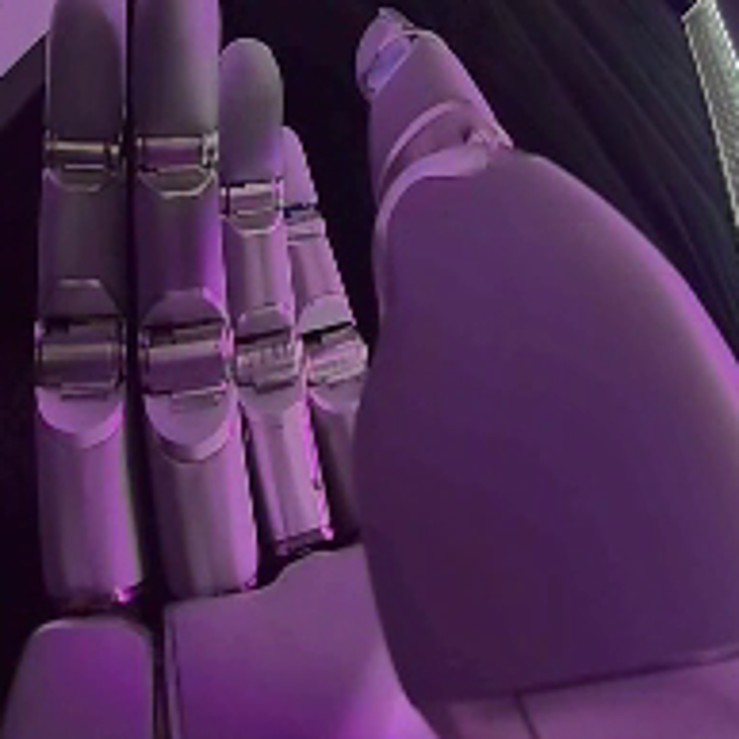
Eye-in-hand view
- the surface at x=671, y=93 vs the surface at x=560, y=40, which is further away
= surface at x=671, y=93
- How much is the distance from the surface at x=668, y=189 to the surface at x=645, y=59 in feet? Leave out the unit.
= 2.0
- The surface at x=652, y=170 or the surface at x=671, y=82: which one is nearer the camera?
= surface at x=652, y=170
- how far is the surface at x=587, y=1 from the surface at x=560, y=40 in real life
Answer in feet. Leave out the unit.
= 1.3
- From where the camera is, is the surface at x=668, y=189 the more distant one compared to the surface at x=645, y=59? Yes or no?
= no
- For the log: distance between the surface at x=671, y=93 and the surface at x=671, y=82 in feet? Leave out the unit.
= 0.3
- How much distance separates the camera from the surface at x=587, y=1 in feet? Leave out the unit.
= 4.9
